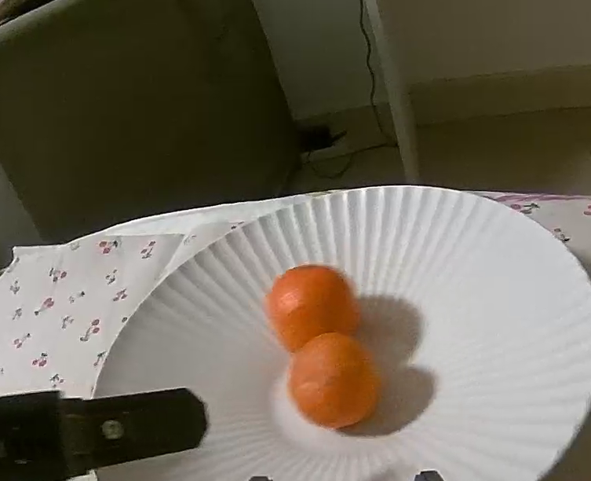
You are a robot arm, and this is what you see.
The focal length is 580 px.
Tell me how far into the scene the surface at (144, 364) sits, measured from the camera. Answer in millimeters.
Roughly 259 millimeters from the viewpoint.

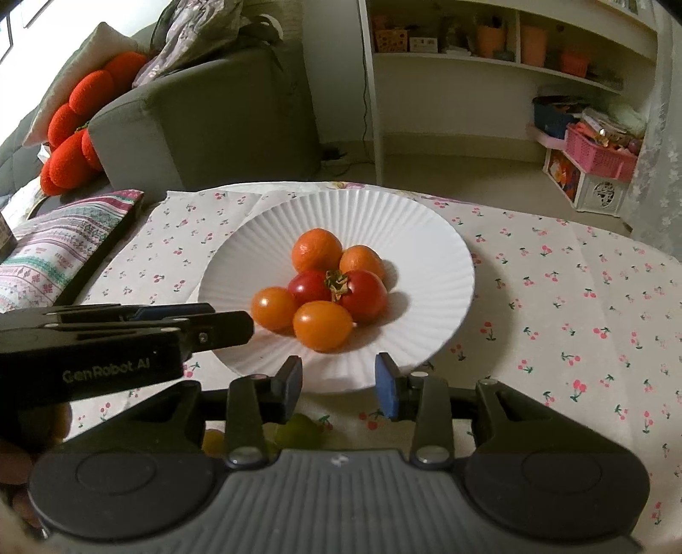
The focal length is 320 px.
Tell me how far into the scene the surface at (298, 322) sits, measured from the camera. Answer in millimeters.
Roughly 203 millimeters from the viewpoint.

